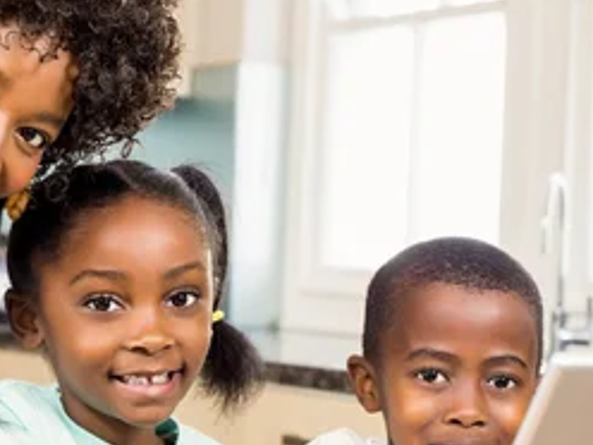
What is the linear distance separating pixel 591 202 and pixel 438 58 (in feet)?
1.75

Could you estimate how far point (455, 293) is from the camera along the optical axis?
4.84 ft

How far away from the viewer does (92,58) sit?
55.0 inches

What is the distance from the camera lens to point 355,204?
377 cm

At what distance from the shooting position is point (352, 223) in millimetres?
3767

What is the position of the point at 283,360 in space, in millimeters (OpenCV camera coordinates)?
(-21, 224, 2954)

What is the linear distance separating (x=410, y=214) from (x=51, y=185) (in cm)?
217

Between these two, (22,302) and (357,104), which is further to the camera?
(357,104)

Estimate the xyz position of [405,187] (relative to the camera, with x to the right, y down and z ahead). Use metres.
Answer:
(0.22, -0.07, 3.65)

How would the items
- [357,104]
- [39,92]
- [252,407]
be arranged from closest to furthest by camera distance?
[39,92]
[252,407]
[357,104]

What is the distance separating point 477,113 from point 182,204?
201 centimetres

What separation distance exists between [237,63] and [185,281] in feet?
7.87

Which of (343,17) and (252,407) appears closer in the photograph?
(252,407)

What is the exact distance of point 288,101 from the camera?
3901 mm

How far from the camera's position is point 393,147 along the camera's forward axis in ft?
12.1

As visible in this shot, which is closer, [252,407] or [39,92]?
[39,92]

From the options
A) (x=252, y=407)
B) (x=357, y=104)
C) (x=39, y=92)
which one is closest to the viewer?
(x=39, y=92)

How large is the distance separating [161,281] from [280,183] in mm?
2468

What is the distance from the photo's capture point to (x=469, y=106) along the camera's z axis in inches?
136

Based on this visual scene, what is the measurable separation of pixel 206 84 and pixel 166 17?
2352 millimetres

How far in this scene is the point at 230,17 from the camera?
3839 millimetres

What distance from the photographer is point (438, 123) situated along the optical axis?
11.6 ft

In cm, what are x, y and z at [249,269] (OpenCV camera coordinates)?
(-10, 10, 383)
